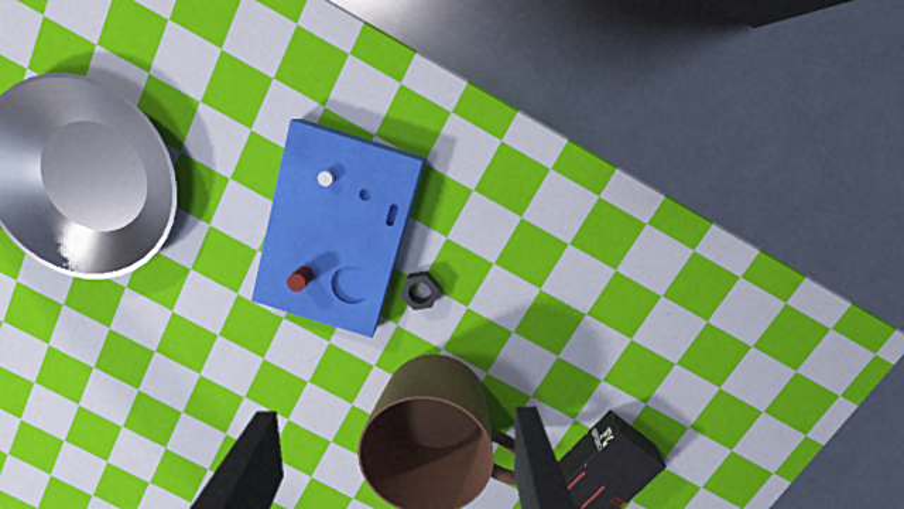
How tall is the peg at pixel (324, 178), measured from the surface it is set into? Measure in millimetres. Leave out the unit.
8

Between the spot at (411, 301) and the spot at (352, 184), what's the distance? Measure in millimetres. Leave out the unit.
98

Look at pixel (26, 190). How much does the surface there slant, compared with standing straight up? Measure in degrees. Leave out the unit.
60

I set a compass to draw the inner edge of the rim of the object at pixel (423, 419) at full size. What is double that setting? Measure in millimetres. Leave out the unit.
91

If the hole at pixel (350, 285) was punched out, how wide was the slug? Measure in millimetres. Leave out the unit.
30

